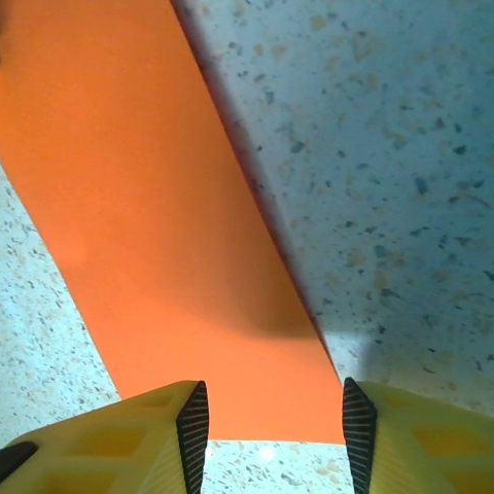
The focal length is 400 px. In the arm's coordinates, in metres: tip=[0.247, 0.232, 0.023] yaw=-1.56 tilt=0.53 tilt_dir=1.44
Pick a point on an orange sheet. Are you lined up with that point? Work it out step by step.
Orange sheet: pixel (98, 117)
Spot straight below the gripper: (306, 363)
Error right in the image: about -0.064 m
Error up in the image: about 0.060 m
Image right, in the arm's axes = (cos(yaw), sin(yaw)) = (cos(-1.56), sin(-1.56)) = (0.011, -1.000)
Image up, in the arm's axes = (-sin(yaw), cos(yaw)) = (1.000, 0.011)
Move = error right * image right + error up * image up = -0.064 * (0.011, -1.000) + 0.060 * (1.000, 0.011) = (0.059, 0.065) m
New position = tip + move = (0.247, 0.232) + (0.059, 0.065) = (0.306, 0.297) m
Length of the move = sqrt(0.059^2 + 0.065^2) = 0.088 m
Lined up (within 0.02 m)? 0.088 >= 0.02, so no
